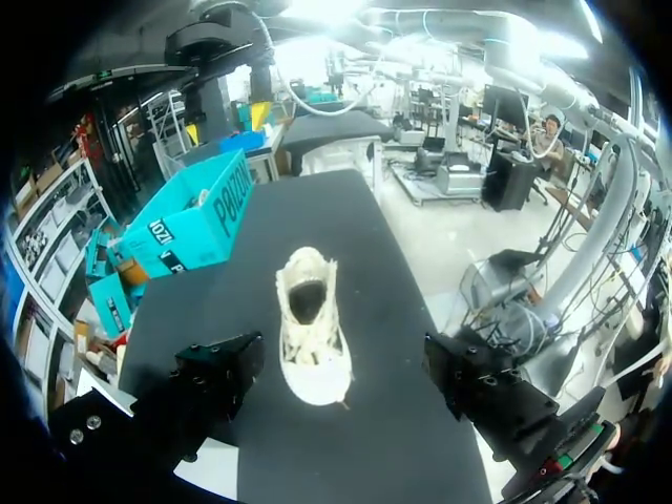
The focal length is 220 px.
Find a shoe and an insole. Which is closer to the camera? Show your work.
Shoe: at (316, 364), depth ≈ 24.7 cm
Insole: at (307, 298), depth ≈ 30.9 cm
Depths: 24.7 < 30.9
Answer: shoe
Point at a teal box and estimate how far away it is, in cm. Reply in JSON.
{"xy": [179, 235], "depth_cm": 39.1}
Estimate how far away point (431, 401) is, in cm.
24.7
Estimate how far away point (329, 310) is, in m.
0.272
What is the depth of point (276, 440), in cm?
22.0
